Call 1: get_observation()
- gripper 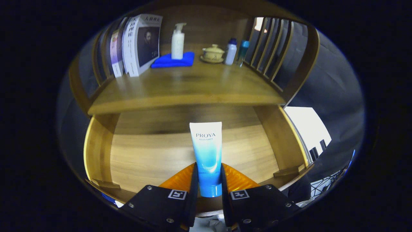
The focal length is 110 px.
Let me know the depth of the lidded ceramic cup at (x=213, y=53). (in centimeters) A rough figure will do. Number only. 28
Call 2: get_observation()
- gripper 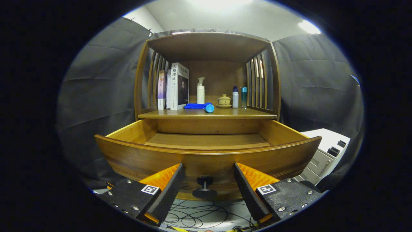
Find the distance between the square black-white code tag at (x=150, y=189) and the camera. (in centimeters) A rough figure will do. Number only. 6
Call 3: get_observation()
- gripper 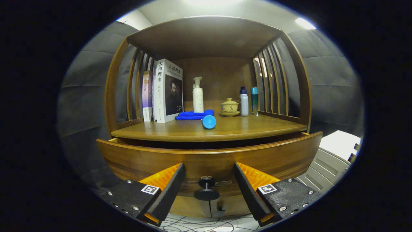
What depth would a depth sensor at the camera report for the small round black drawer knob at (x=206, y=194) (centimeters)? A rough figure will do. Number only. 10
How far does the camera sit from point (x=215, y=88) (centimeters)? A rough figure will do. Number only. 51
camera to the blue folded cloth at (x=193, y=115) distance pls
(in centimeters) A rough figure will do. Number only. 38
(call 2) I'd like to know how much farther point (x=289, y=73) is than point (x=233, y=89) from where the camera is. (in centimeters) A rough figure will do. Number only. 28
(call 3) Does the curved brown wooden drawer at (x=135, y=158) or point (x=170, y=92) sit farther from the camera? point (x=170, y=92)
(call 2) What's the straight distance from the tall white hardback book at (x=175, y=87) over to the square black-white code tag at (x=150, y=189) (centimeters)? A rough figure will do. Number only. 46
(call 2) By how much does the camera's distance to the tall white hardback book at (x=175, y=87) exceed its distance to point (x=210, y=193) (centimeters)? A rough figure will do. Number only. 34
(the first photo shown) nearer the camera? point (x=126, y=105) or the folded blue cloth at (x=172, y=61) point (x=126, y=105)
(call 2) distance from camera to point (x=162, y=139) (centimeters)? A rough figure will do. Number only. 39
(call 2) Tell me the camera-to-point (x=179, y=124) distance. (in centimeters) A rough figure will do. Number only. 44
